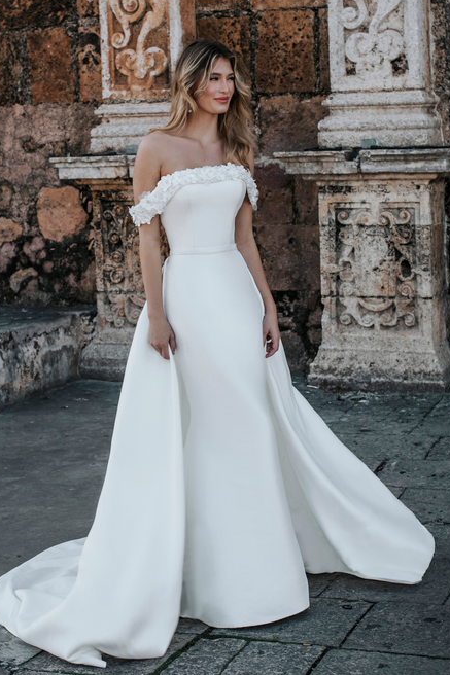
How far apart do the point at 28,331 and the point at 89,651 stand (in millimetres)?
3109

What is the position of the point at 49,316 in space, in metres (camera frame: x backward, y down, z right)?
(-6.18, -0.12, -0.99)

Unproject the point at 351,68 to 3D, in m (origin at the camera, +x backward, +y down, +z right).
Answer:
(-5.51, -1.36, 0.64)

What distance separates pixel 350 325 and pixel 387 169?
0.83 m

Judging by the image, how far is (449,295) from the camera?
5.92m

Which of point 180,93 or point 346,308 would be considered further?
point 346,308

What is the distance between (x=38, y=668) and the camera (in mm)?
2842

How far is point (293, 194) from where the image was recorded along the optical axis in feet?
20.0

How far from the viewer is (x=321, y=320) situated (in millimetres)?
5879

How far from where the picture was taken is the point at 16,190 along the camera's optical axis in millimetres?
6639

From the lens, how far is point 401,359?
18.2 ft

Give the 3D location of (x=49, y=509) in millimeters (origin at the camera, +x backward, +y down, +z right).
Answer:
(-4078, 637, -648)

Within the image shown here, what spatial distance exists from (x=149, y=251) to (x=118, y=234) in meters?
2.86

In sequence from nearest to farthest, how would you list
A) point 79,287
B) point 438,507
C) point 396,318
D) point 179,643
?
point 179,643 < point 438,507 < point 396,318 < point 79,287

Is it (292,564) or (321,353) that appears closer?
(292,564)

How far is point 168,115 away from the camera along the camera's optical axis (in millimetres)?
5849

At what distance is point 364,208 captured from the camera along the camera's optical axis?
5.54 metres

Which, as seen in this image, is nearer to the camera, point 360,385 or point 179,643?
point 179,643

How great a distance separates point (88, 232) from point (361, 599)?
12.5ft

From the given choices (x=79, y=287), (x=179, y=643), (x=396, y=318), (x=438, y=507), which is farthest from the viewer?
(x=79, y=287)

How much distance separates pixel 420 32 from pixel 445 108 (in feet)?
1.60

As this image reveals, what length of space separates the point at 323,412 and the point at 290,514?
1.95 meters

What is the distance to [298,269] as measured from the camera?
6136 millimetres
